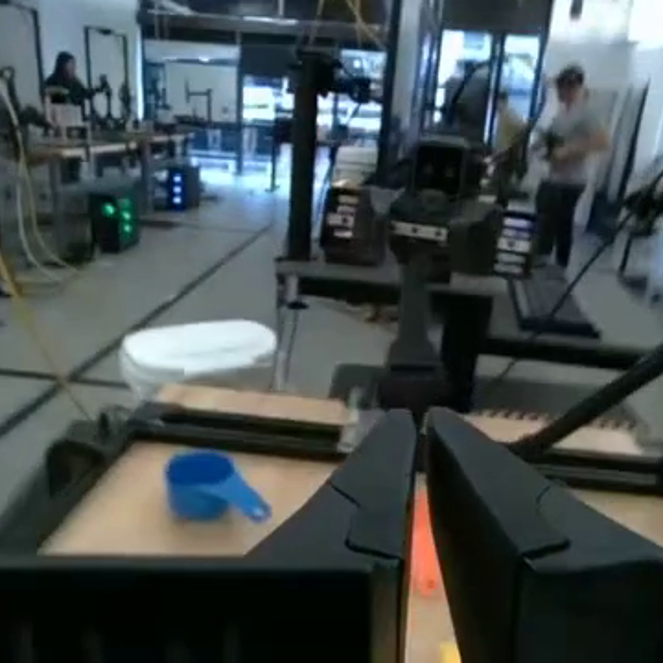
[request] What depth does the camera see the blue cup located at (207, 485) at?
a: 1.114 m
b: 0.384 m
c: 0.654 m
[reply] c
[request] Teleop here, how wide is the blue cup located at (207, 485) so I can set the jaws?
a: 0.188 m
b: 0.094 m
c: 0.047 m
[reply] b
